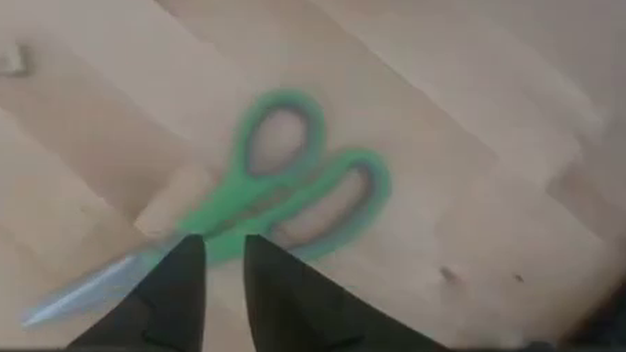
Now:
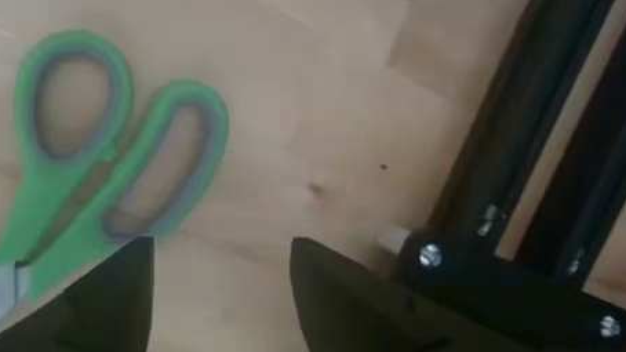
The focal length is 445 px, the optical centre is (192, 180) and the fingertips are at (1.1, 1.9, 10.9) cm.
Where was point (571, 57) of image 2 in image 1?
out of view
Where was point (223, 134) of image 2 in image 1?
[383, 198]
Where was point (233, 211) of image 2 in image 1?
[370, 264]
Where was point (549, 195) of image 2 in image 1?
out of view
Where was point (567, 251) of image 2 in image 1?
out of view
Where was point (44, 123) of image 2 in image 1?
[252, 148]
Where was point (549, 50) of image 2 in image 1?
out of view
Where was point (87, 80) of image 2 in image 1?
[292, 127]
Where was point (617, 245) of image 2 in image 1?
out of view
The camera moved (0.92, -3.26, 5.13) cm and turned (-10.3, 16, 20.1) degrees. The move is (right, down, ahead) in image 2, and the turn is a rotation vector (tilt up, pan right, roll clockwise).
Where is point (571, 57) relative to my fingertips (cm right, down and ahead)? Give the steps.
In image 1: out of view, so can't triangulate
Depth: about 17.6 cm
Right of the camera: about 15.2 cm
Down from the camera: about -4.9 cm
Offset = (right, down, depth) - fingertips = (15.2, -4.9, 17.6) - (1.1, 1.9, 10.9) = (14.1, -6.8, 6.7) cm
Between the fingers? no
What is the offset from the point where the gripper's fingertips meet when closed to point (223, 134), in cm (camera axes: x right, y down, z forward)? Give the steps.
In image 1: (383, 198)
Lens distortion: small
With the camera's turn undone = (383, 198) rotated by (10.3, -16, -20.1) degrees = (234, 78)
Parallax in y = 78 - 134 = -56 px
Pixels from centre = 78 - 180 = -102 px
Depth = (focal length * move down - pixels from centre * move ahead) / parallax = (445 * (-3.26) - (-102) * 5.13) / (-56) = (-1450.7 - (-523.26)) / (-56) = -927.44 / (-56) = 16.6 cm
Right of the camera = (x - centre x) * depth / focal length = (223 - 192) * 16.6 / 445 = 1.2 cm
Down from the camera = (y - centre y) * depth / focal length = (134 - 180) * 16.6 / 445 = -1.7 cm
Offset = (right, down, depth) - fingertips = (1.2, -1.7, 16.6) - (1.1, 1.9, 10.9) = (0.1, -3.6, 5.7) cm
Between the fingers? no
